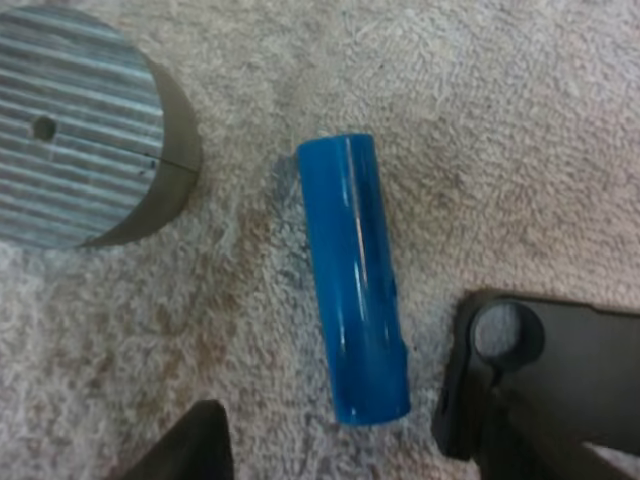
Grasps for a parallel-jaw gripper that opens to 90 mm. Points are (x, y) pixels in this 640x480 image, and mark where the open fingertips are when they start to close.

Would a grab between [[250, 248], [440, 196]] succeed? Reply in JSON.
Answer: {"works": true}

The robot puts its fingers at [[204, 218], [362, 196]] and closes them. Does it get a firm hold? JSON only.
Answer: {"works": false, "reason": "finger_hits_object"}

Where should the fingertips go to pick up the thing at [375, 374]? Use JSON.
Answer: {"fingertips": [[267, 289], [439, 262]]}

